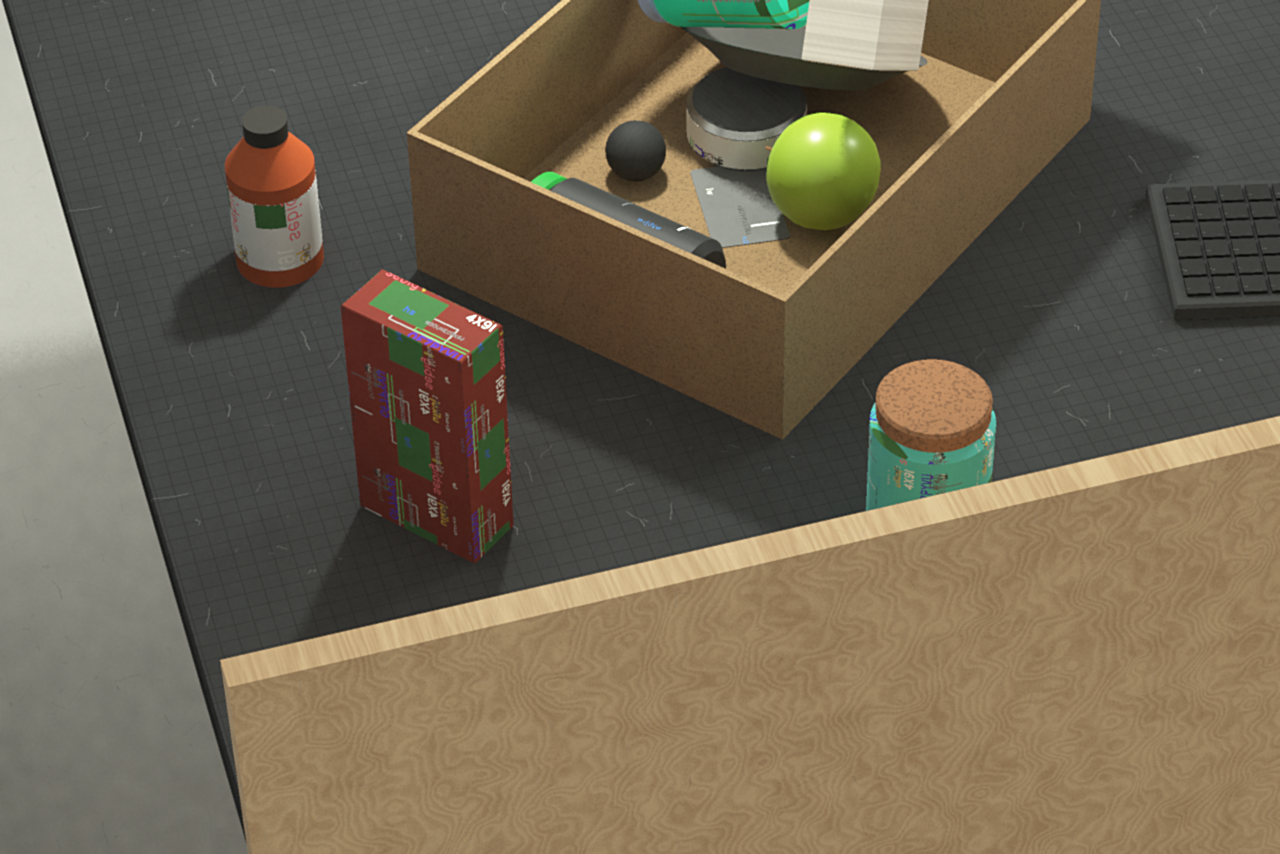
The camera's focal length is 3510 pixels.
the box at (429, 414) to the card at (738, 206) dist: 0.4 meters.
proximity winner the box at (429, 414) vs the can at (740, 117): The box.
the surface at (41, 744) depth value: 3.1 meters.
